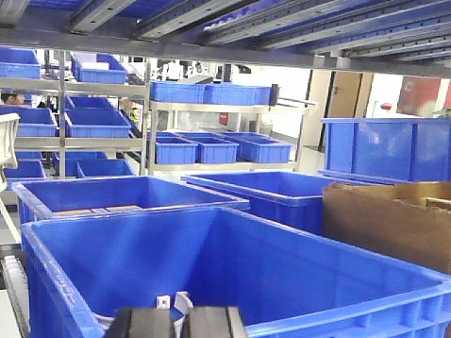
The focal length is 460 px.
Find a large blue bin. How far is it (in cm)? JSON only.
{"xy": [84, 197], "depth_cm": 102.4}
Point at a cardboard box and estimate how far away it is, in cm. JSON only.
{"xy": [426, 224], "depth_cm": 62.6}
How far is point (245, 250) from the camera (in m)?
0.698
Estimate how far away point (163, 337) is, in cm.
9.6
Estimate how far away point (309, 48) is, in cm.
108.3
